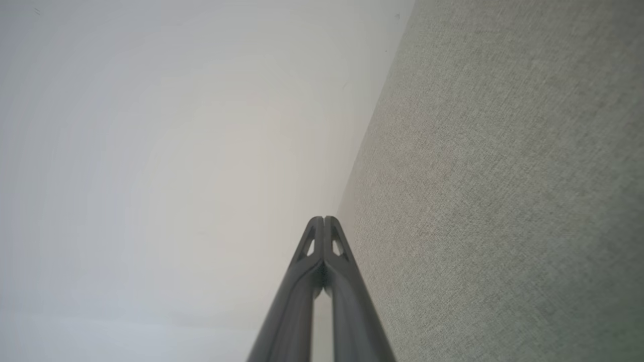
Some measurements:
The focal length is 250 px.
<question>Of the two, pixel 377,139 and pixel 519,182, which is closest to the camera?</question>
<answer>Pixel 519,182.</answer>
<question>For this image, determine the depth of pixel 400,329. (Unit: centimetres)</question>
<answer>20.9 centimetres.</answer>
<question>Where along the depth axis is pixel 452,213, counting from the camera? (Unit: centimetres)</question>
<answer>17.4 centimetres.</answer>
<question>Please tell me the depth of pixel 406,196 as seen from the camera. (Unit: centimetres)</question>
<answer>23.2 centimetres.</answer>
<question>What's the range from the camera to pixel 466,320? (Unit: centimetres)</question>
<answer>15.0 centimetres.</answer>
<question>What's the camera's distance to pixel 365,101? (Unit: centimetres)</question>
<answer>56.6 centimetres.</answer>
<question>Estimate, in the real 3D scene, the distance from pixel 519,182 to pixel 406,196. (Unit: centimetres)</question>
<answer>10.5 centimetres.</answer>
